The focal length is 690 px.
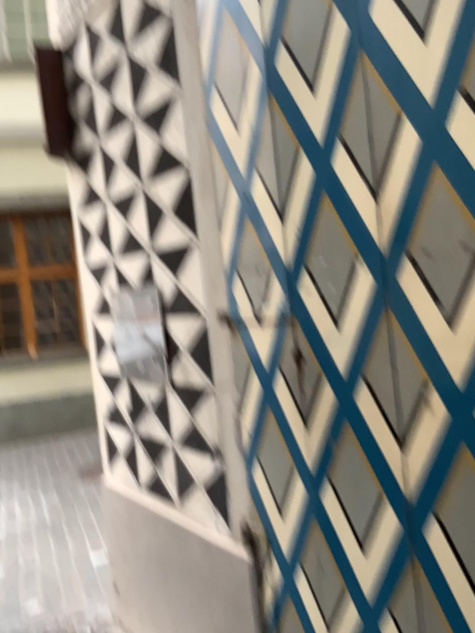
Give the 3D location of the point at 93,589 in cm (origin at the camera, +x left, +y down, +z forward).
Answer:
(83, 157, 393)

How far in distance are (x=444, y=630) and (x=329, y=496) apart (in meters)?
0.45

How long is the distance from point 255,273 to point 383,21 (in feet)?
2.68

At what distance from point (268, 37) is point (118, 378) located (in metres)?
1.72

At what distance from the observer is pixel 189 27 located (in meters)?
2.31

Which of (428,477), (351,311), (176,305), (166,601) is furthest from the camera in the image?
(166,601)

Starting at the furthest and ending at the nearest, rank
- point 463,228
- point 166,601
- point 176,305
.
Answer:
point 166,601
point 176,305
point 463,228

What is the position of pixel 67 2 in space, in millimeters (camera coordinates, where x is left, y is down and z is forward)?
(808, -1496, 3299)

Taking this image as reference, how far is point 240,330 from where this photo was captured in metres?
2.25

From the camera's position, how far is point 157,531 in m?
2.96

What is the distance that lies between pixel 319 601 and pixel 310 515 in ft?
0.84

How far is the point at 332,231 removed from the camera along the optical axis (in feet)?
5.86

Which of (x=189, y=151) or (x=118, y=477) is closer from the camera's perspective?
(x=189, y=151)

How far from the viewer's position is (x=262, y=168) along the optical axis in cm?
202

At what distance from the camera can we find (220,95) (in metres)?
2.18

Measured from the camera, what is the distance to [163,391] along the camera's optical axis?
2818mm

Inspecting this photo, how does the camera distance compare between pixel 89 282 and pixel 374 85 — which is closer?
pixel 374 85

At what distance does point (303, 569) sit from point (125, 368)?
134 centimetres

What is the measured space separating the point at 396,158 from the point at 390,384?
531 millimetres

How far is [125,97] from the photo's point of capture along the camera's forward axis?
2808 mm

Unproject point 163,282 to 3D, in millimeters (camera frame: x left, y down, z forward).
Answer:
(289, -131, 2686)

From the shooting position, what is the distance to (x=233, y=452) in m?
2.37

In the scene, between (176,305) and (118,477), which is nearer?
(176,305)
